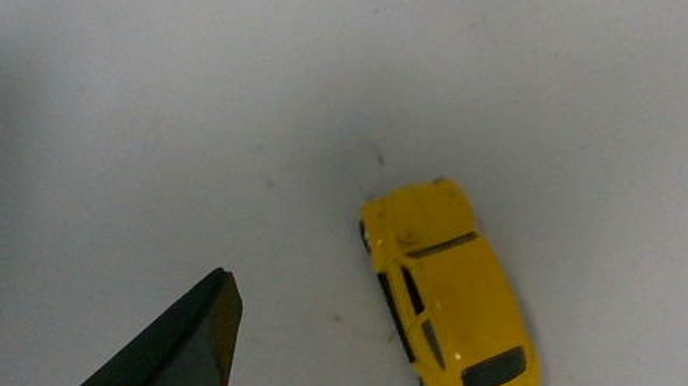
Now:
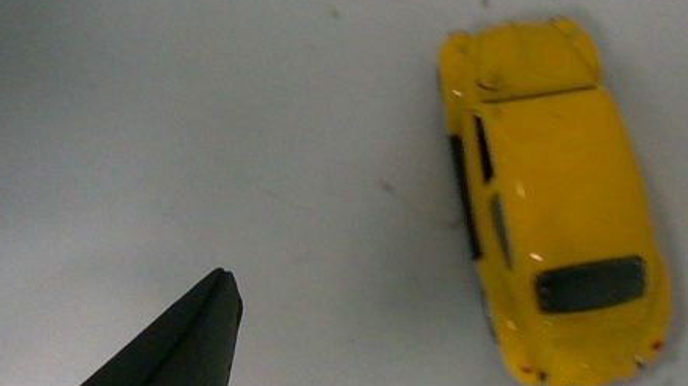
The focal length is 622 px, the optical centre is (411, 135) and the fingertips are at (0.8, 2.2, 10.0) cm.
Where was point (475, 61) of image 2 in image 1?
[392, 221]
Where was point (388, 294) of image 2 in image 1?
out of view
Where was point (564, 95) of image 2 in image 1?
[459, 245]
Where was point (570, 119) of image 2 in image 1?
[466, 262]
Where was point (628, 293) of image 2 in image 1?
[517, 370]
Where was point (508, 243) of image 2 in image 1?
[441, 354]
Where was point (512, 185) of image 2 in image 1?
[439, 315]
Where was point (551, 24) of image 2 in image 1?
[436, 183]
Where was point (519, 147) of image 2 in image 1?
[437, 285]
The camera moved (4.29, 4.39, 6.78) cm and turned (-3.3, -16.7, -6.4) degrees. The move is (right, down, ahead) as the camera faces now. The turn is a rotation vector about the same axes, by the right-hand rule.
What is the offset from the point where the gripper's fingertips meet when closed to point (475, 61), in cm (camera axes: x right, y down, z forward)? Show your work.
Same point in image 1: (392, 221)
Lens distortion: small
Without the rotation = (392, 221) rotated by (3.3, 16.7, 6.4) degrees = (568, 194)
Disparity in y = 194 - 61 = 133 px
Pixels from centre = 194 - 135 = 59 px
Depth = (focal length * move down - pixels from centre * move ahead) / disparity = (622 * 4.39 - 59 * 6.78) / 133 = (2730.58 - 400.02) / 133 = 2330.56 / 133 = 17.5 cm
Right of the camera = (x - centre x) * depth / focal length = (475 - 411) * 17.5 / 622 = 1.8 cm
Down from the camera = (y - centre y) * depth / focal length = (61 - 135) * 17.5 / 622 = -2.1 cm
From the fingertips = (right, down, depth) - fingertips = (1.8, -2.1, 17.5) - (0.8, 2.2, 10.0) = (1.0, -4.3, 7.5) cm
Would closing now pinch that exact spot? no
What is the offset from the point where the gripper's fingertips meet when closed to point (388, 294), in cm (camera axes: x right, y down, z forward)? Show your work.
Same point in image 1: out of view, so can't triangulate
Depth ≈ 16.9 cm
Right of the camera = (x - centre x) * depth / focal length = (388 - 411) * 16.9 / 622 = -0.6 cm
Down from the camera = (y - centre y) * depth / focal length = (294 - 135) * 16.9 / 622 = 4.3 cm
From the fingertips = (right, down, depth) - fingertips = (-0.6, 4.3, 16.9) - (0.8, 2.2, 10.0) = (-1.4, 2.1, 6.9) cm
Would closing now pinch that exact spot? no
